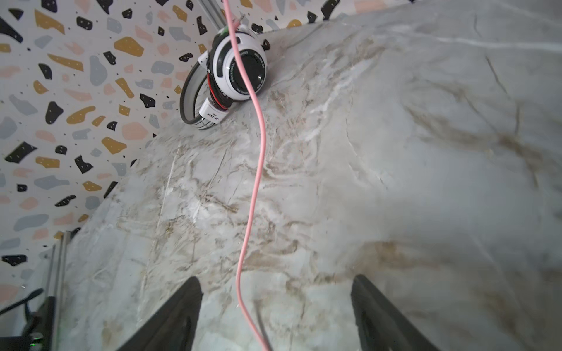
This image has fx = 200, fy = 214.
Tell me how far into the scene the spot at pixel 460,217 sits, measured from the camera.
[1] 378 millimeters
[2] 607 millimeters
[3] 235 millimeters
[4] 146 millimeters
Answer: 4
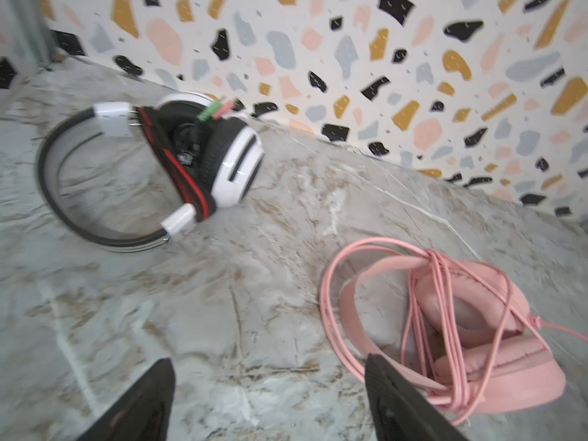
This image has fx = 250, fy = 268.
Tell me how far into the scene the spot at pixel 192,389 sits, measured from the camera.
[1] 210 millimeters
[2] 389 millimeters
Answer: 1
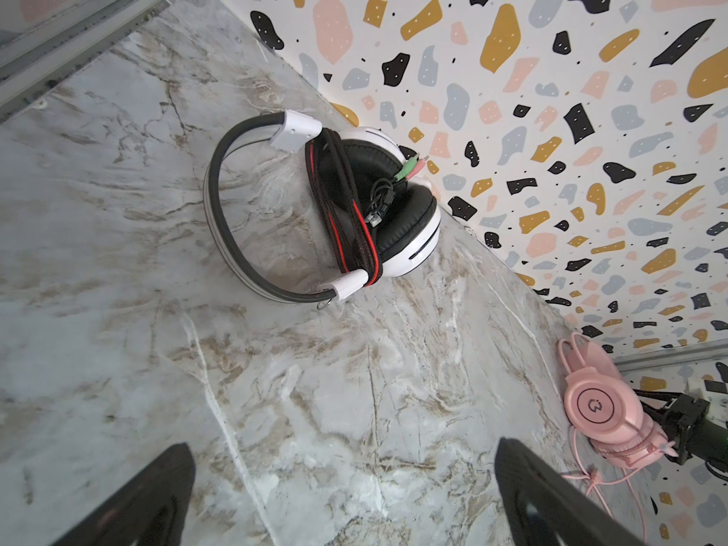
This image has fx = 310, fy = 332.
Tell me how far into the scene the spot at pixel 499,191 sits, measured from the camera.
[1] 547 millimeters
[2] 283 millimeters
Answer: 1
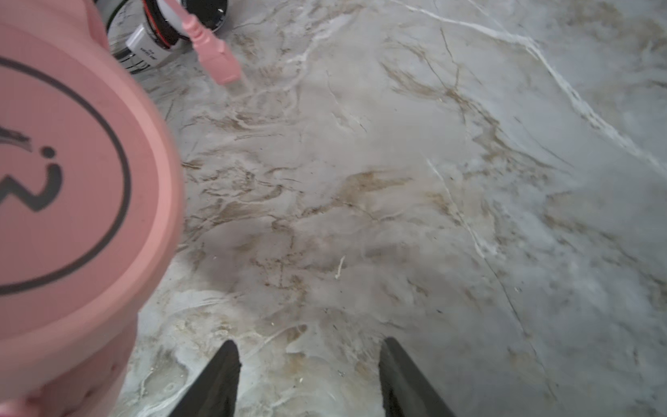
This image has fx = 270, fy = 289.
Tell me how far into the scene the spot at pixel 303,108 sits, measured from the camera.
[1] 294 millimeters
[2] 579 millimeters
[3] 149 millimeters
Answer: 1
